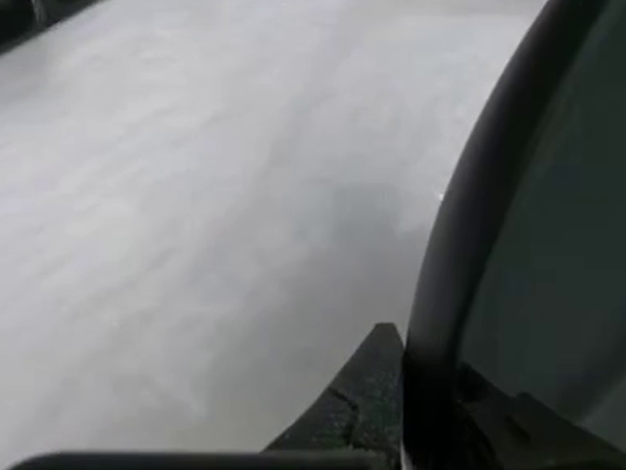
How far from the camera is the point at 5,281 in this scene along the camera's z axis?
0.617 ft

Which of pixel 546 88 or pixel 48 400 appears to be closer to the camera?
pixel 546 88

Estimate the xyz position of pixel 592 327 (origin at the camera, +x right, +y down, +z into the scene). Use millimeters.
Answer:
(81, 27, 147)

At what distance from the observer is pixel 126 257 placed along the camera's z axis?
0.203 m

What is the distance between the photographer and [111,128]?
0.221 meters

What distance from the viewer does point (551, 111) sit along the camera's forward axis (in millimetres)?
74

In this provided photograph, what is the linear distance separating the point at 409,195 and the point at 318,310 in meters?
0.075

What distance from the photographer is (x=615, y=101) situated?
120 mm

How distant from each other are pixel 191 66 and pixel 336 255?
0.107m

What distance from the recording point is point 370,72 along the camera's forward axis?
0.273 m

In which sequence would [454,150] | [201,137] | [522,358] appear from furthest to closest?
[454,150] > [201,137] > [522,358]

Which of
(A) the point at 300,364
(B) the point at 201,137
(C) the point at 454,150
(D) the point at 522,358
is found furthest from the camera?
(C) the point at 454,150

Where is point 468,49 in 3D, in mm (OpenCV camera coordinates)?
(90, -107, 302)

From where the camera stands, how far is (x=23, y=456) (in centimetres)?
16.9

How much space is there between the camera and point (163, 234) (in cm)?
21.0

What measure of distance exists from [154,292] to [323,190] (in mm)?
85

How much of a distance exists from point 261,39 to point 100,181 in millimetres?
106

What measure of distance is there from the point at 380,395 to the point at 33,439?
147mm

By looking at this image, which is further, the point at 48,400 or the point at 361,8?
the point at 361,8

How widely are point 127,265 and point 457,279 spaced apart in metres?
0.153

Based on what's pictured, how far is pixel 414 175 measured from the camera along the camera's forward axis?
0.255 m

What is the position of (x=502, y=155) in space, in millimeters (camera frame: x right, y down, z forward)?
(28, -12, 76)

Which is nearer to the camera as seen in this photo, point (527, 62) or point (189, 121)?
point (527, 62)
